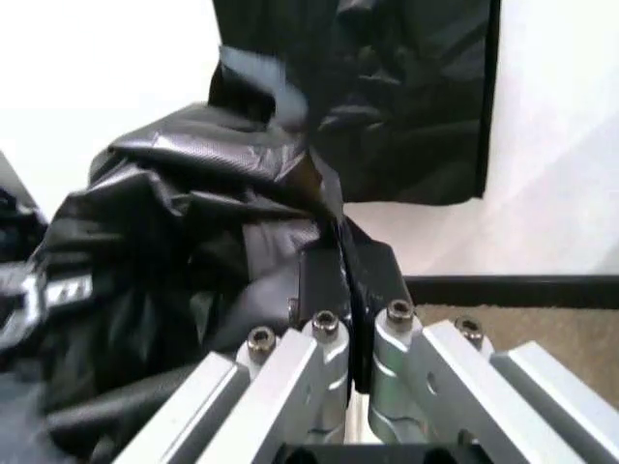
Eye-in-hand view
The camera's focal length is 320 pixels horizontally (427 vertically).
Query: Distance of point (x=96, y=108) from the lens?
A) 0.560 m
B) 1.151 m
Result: A)
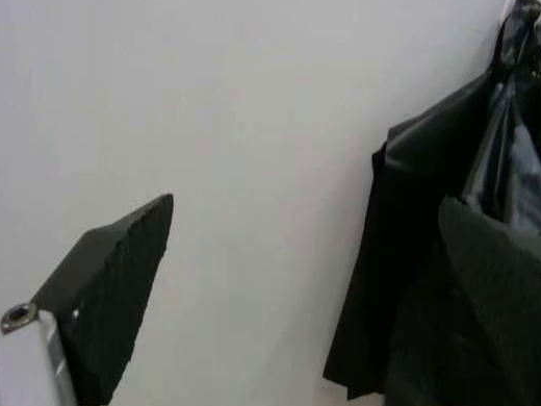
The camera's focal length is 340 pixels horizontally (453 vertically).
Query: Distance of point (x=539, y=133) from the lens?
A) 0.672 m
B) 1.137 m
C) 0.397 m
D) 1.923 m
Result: C)
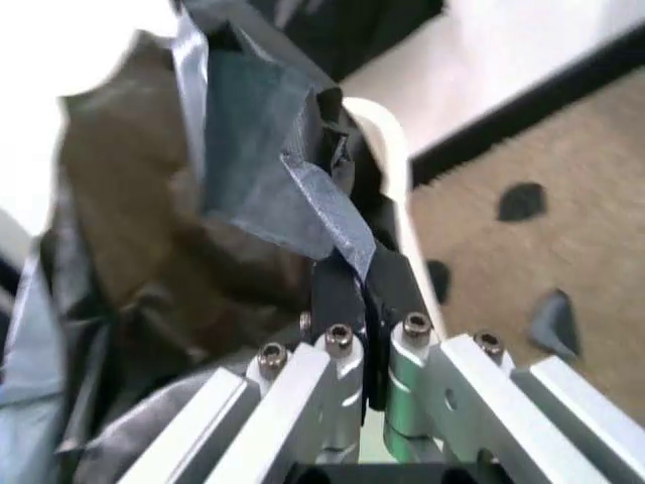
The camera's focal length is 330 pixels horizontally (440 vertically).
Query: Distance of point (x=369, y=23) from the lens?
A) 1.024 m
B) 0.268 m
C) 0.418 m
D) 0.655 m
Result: C)
